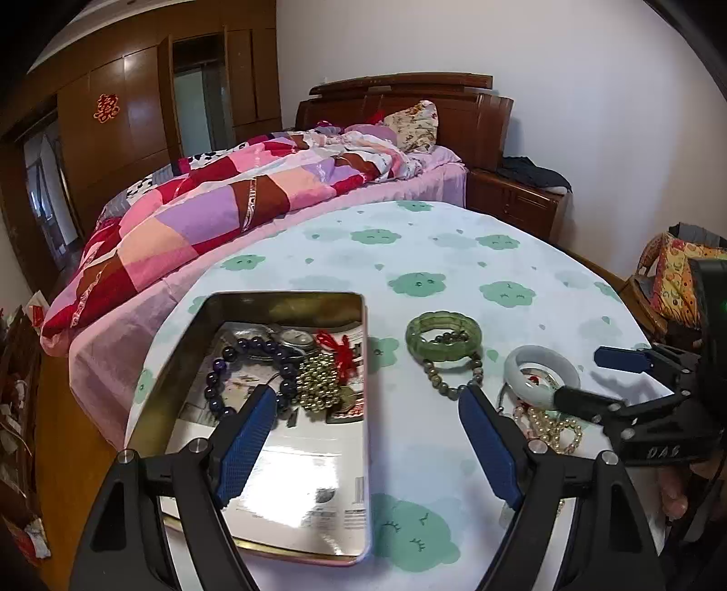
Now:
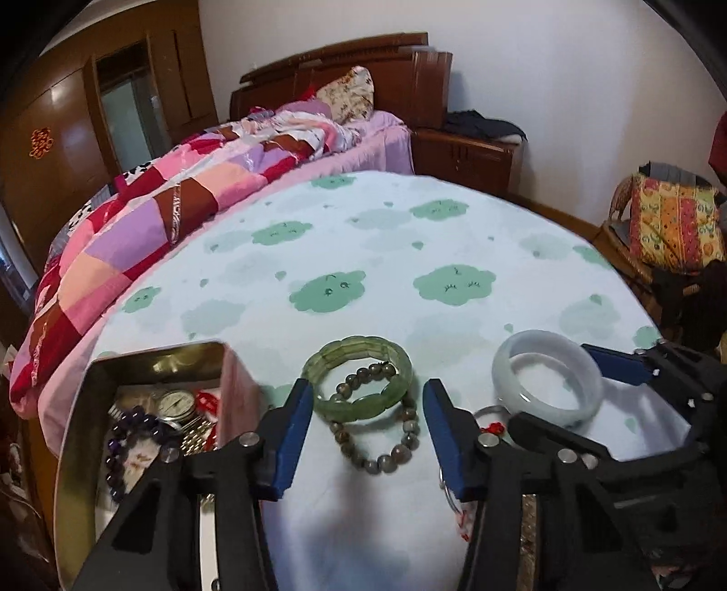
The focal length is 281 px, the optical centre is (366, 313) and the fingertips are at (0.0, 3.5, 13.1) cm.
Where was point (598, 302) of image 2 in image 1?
[607, 322]
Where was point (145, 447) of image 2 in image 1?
[252, 370]
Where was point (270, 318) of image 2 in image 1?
[373, 294]
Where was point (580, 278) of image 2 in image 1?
[596, 304]
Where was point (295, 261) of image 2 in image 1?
[389, 259]
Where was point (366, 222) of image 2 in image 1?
[443, 241]
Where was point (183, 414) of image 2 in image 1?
[305, 344]
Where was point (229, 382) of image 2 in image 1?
[365, 322]
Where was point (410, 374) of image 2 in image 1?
[479, 341]
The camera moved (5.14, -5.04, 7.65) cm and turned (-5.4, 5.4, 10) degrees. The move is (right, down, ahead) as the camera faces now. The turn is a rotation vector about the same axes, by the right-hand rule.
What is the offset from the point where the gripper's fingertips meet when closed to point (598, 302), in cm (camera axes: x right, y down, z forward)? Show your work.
In image 1: (607, 322)
Lens distortion: too large to triangulate
Estimated depth: about 18.3 cm
Right of the camera: about 20.4 cm
Down from the camera: about -1.0 cm
Offset = (right, down, depth) - fingertips = (20.4, -1.0, 18.3) - (0.0, 3.5, 13.1) = (20.4, -4.5, 5.2) cm
Between the fingers? no
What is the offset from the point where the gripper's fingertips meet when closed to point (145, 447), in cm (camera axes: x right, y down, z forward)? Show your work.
In image 1: (252, 370)
Lens distortion: too large to triangulate
Estimated depth: about 13.6 cm
Right of the camera: about -15.9 cm
Down from the camera: about 9.6 cm
Offset = (right, down, depth) - fingertips = (-15.9, 9.6, 13.6) - (0.0, 3.5, 13.1) = (-15.9, 6.1, 0.5) cm
Between the fingers? no
